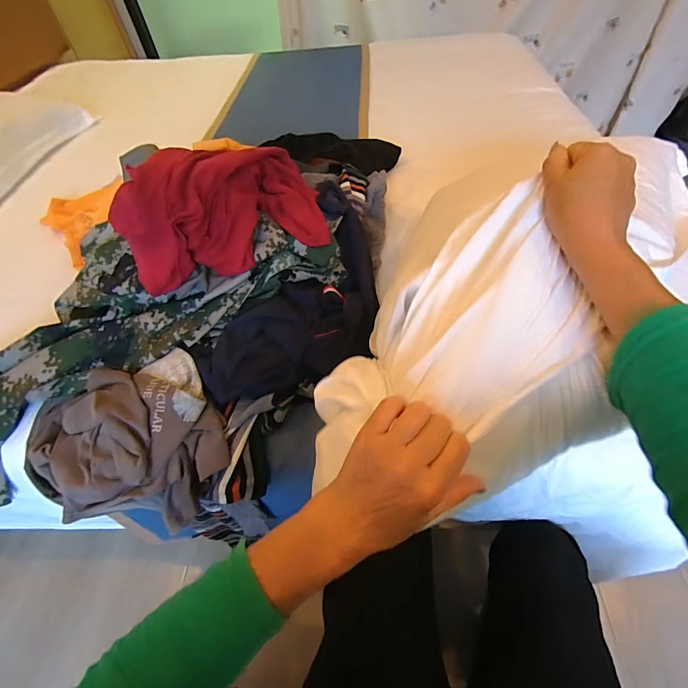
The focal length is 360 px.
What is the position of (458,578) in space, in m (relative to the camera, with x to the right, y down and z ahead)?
(0.273, 0.562, 0.882)

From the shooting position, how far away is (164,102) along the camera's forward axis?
1.355m

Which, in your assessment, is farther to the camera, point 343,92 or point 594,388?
point 343,92

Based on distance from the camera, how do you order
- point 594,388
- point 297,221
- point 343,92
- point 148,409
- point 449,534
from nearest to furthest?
1. point 594,388
2. point 148,409
3. point 297,221
4. point 449,534
5. point 343,92

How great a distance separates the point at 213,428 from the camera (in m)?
0.496

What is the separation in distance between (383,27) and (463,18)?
0.342m

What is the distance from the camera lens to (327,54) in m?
1.462

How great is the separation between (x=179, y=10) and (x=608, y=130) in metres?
2.395

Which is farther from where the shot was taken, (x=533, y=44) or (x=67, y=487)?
(x=533, y=44)

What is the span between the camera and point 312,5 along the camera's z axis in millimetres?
1571

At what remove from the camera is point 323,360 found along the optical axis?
531mm

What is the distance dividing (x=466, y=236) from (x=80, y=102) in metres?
1.573

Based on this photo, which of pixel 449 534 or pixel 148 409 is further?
pixel 449 534

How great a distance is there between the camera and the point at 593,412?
31.5 cm

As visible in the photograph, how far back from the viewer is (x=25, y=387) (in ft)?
1.700

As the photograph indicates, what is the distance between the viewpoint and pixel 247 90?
1267 mm

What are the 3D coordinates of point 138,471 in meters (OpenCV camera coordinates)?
(-0.259, 0.161, 0.461)

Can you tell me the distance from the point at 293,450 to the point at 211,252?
302 mm

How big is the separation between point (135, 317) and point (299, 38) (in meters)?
1.779

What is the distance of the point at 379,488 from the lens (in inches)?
10.76

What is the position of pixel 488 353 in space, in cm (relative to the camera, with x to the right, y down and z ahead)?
(12.4, 0.9, 31.2)

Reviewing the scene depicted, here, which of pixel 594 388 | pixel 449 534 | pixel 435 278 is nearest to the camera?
pixel 594 388

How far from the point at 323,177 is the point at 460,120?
0.596m
